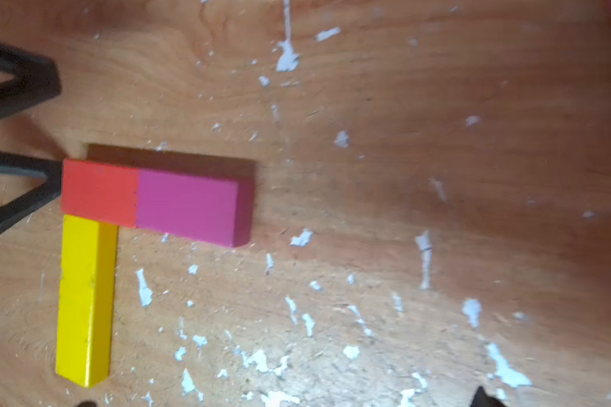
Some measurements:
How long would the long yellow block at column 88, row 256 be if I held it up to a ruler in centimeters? 9.0 cm
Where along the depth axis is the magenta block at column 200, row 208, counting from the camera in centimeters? 18.4 cm
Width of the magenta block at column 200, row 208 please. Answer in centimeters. 2.8 cm
